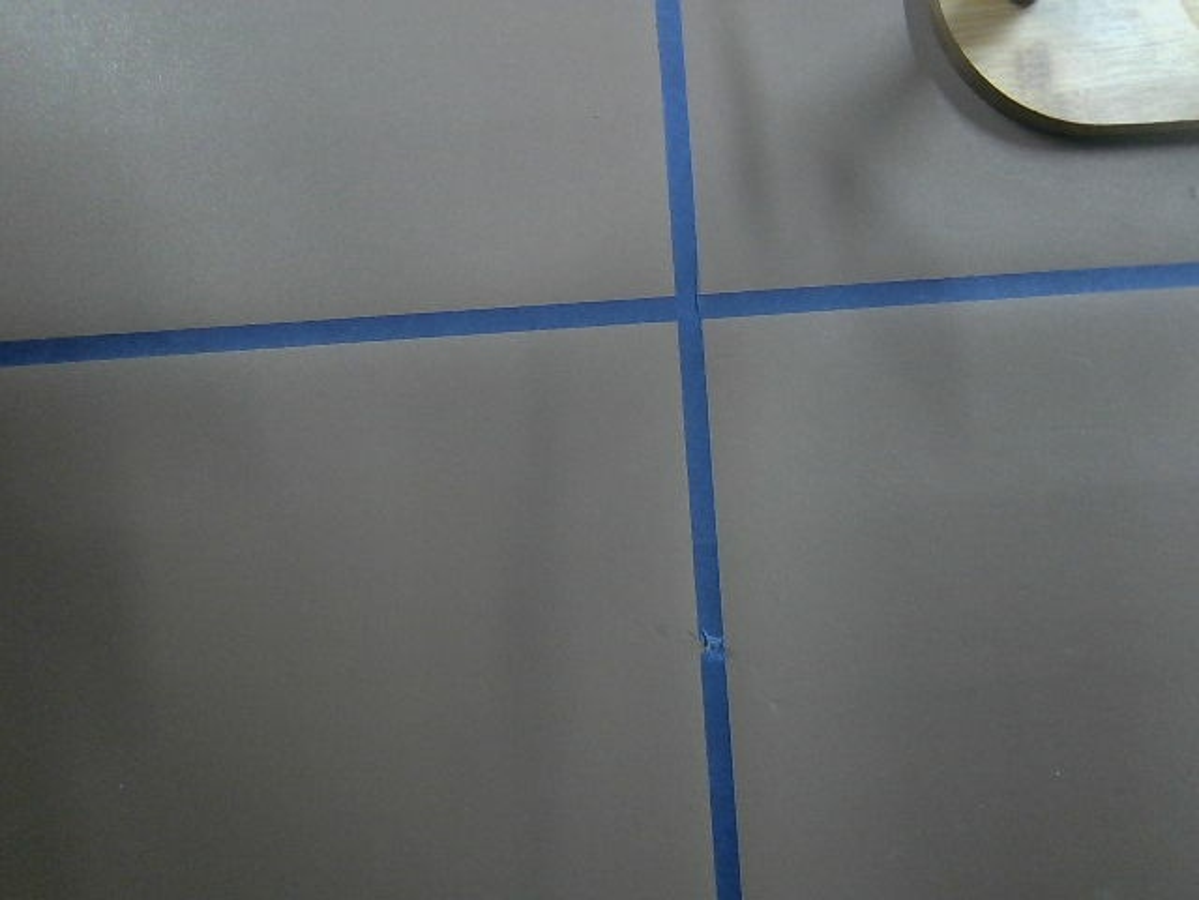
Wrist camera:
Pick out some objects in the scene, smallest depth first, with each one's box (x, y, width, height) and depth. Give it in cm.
blue tape: [0, 298, 676, 70], 33.9 cm
blue tape: [656, 0, 86, 900], 34.2 cm
round wooden board: [931, 0, 268, 135], 34.3 cm
blue tape: [699, 262, 500, 57], 34.3 cm

